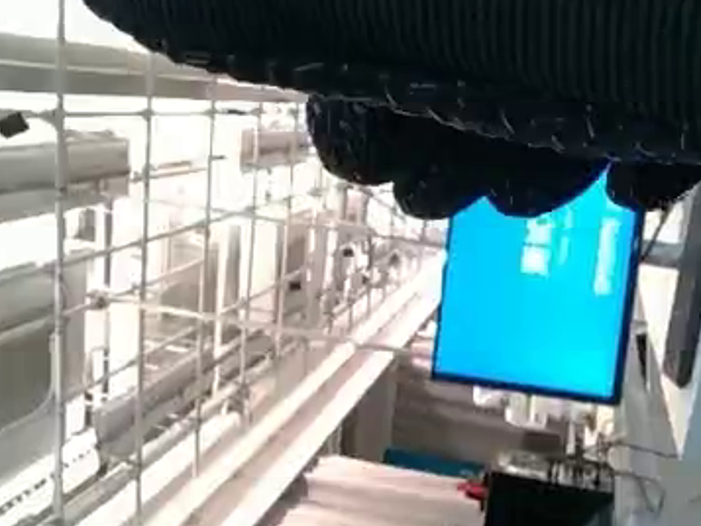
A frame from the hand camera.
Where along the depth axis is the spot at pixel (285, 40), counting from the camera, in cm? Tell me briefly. Relative to the camera, the spot at pixel (285, 40) sits at a depth of 7.1 centimetres.
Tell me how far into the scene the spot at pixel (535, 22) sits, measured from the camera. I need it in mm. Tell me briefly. The estimated depth of the spot at pixel (535, 22) from the camera is 61 millimetres.
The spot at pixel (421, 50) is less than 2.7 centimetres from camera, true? No
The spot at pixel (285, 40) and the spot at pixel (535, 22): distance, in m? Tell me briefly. The spot at pixel (285, 40) and the spot at pixel (535, 22) are 0.022 metres apart.
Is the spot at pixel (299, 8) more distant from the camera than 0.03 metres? Yes
